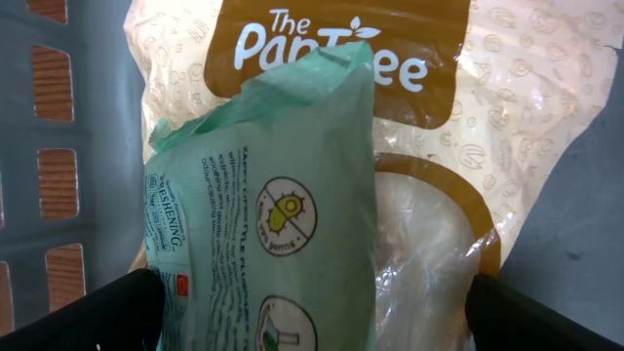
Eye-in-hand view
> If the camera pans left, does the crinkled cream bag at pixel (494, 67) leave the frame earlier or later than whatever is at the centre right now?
earlier
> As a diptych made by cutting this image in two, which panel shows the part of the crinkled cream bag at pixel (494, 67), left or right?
right
